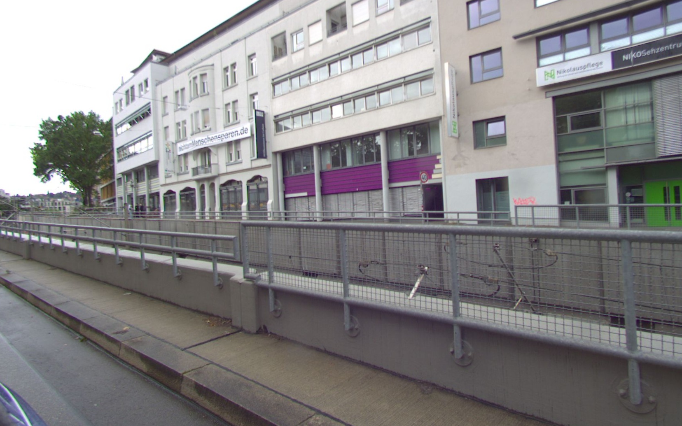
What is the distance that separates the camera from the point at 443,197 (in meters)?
28.5

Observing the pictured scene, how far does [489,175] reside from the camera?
2248 centimetres

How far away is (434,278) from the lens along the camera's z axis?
11.9m

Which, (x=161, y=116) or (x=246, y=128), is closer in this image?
(x=246, y=128)

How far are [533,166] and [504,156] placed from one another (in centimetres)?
160

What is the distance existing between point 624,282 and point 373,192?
2057 cm

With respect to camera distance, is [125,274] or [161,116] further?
[161,116]

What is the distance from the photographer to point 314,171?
37882mm

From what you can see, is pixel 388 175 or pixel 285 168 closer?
pixel 388 175

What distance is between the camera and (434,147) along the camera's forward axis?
1023 inches

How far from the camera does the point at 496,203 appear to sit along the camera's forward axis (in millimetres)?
22890

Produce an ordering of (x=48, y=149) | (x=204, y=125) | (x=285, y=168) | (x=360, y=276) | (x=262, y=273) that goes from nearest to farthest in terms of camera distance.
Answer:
(x=360, y=276), (x=262, y=273), (x=285, y=168), (x=204, y=125), (x=48, y=149)

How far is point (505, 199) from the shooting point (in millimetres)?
22737

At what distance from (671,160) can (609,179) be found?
8.65 ft

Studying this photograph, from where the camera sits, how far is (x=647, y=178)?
19452mm

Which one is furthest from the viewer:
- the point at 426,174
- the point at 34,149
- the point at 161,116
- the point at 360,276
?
the point at 34,149

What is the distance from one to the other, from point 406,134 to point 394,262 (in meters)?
16.2

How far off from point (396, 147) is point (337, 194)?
19.5ft

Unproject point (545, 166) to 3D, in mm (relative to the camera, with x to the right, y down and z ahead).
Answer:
(10386, -2276, 20689)

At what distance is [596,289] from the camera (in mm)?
9144

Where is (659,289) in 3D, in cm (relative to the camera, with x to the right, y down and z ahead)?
(656, 154, 840)

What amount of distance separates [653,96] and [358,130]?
16321 mm

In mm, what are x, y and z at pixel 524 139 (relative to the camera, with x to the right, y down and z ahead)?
(9584, -3725, 21311)
